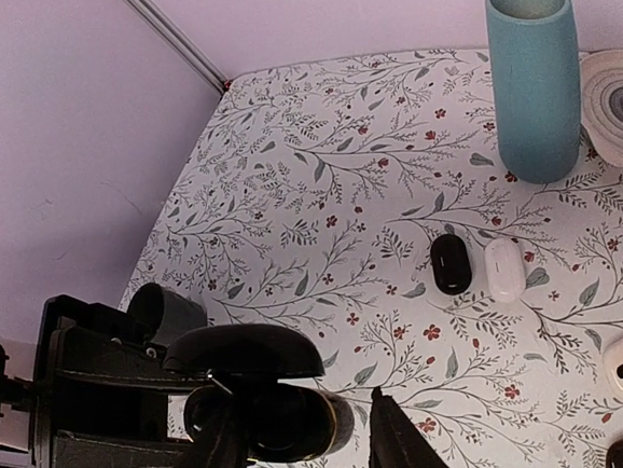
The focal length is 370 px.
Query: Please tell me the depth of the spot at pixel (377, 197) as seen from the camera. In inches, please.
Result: 18.2 inches
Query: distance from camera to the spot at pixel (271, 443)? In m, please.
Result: 0.088 meters
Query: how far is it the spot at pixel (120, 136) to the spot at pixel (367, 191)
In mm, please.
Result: 520 millimeters
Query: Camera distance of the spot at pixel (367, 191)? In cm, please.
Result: 47.5 centimeters
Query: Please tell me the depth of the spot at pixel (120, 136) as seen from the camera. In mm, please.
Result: 663 millimeters
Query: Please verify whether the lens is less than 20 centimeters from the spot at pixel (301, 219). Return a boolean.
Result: false
